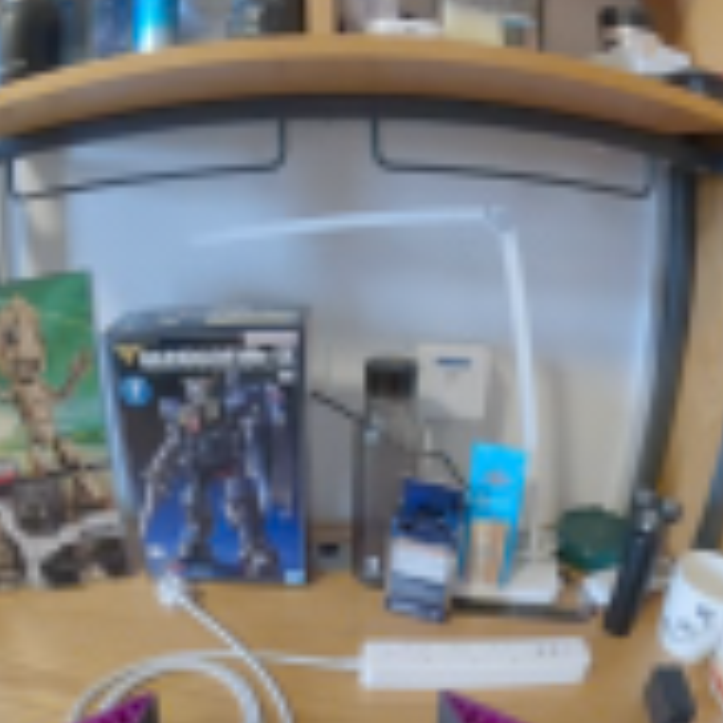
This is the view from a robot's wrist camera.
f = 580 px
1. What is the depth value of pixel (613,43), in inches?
Around 19.2in.
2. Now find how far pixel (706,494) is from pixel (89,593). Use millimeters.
I'd say 756mm.
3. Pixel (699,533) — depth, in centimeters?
Pixel (699,533) sits about 56.8cm away.
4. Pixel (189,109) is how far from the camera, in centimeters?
51.5cm.
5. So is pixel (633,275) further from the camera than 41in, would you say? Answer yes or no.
no
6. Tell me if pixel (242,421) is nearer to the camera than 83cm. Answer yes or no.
yes
